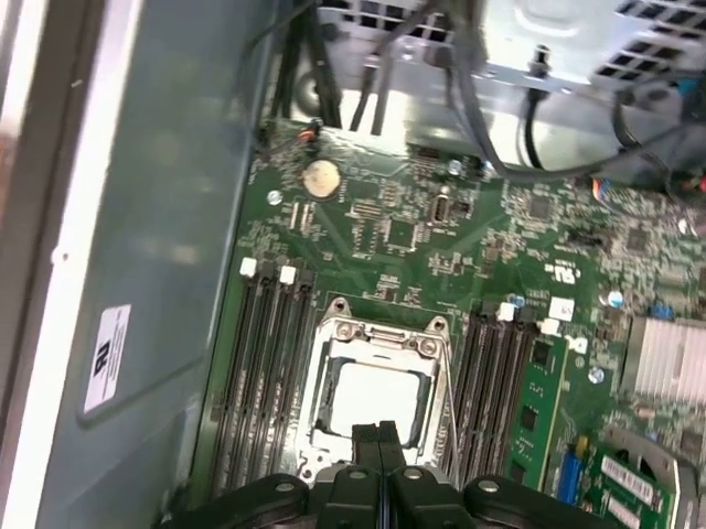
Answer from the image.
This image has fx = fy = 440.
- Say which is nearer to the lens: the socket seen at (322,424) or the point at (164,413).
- The point at (164,413)
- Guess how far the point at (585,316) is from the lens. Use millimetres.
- 243 mm
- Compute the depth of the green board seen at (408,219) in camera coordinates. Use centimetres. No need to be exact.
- 24 cm
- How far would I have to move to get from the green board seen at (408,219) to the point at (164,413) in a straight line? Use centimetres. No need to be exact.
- 15 cm
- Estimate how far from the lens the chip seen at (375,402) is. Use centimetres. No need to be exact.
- 23 cm
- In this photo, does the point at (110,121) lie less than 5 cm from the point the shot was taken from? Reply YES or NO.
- NO
